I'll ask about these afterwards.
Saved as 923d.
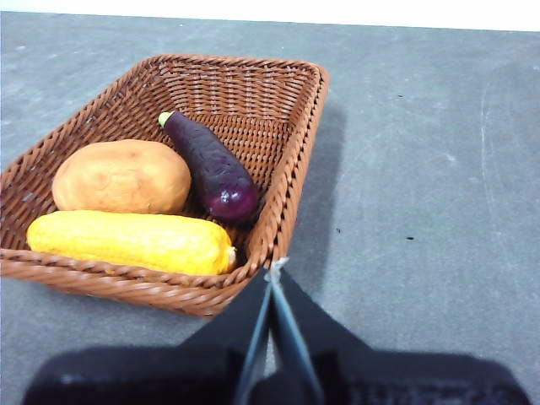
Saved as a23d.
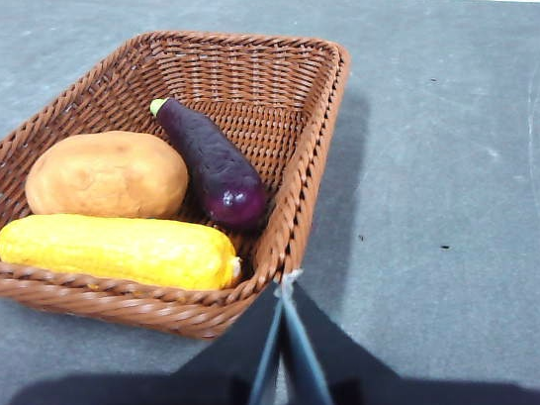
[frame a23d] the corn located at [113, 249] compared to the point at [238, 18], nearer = the corn located at [113, 249]
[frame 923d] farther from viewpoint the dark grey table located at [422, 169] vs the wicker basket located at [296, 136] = the dark grey table
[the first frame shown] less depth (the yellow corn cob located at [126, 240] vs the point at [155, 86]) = the yellow corn cob located at [126, 240]
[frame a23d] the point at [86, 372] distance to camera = 228 millimeters
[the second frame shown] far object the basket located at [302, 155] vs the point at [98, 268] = the basket located at [302, 155]
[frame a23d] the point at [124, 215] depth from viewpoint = 250 millimeters
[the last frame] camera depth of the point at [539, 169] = 336 millimeters
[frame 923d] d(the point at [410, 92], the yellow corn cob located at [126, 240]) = 387 millimeters
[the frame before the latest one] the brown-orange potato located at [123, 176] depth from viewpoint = 241 millimeters
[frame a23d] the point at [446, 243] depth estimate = 283 millimeters
